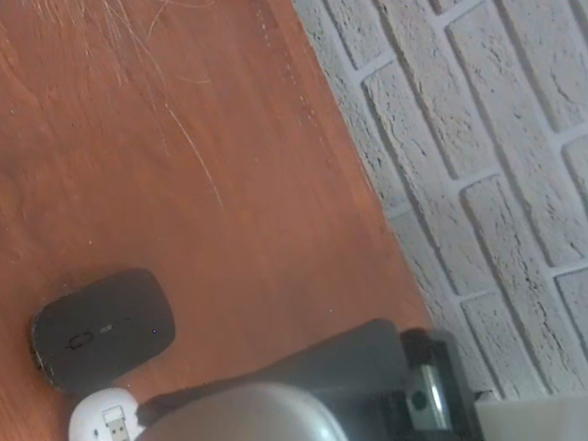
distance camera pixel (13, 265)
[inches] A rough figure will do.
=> 13
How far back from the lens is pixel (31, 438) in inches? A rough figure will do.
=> 12
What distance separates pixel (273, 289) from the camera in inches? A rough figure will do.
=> 20
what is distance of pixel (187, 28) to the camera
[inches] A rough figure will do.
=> 21
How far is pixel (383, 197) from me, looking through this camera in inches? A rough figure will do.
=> 29
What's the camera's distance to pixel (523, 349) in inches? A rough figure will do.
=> 28
